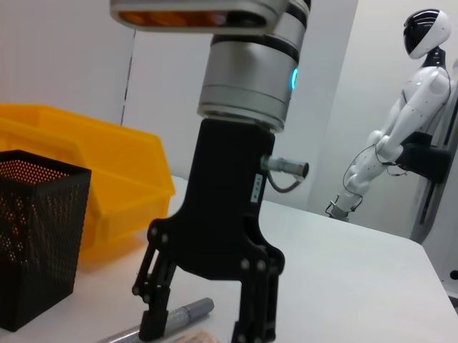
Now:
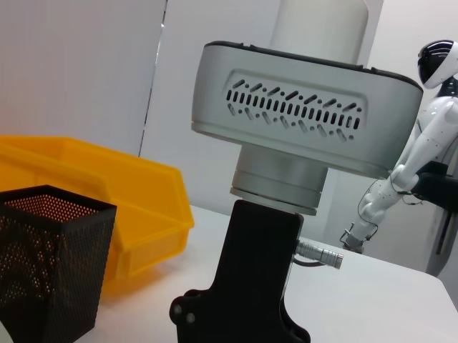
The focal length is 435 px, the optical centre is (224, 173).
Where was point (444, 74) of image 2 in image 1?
[430, 44]
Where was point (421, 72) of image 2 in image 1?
[406, 42]
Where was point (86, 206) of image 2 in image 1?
[60, 171]
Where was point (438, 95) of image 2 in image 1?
[423, 65]
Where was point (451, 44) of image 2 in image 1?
[436, 13]
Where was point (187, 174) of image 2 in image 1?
[170, 145]
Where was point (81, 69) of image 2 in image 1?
[57, 35]
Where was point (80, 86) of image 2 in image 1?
[56, 53]
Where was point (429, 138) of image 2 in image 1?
[414, 108]
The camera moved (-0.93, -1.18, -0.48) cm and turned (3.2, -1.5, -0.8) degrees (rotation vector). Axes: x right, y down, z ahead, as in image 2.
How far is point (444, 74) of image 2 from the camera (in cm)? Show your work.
Same point in image 1: (430, 44)
Lens distortion: small
With the camera's turn undone = (430, 44) rotated by (-3.2, 1.5, 0.8) degrees = (443, 72)
Disparity in y = 72 - 74 = -2 px, too small to triangulate
Depth by eye ≈ 190.3 cm
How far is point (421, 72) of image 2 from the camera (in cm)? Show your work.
Same point in image 1: (406, 42)
Lens distortion: small
With the camera's turn undone = (406, 42) rotated by (-3.2, 1.5, 0.8) degrees = (418, 69)
Disparity in x = 418 - 421 = -3 px, too small to triangulate
Depth by eye ≈ 196.7 cm
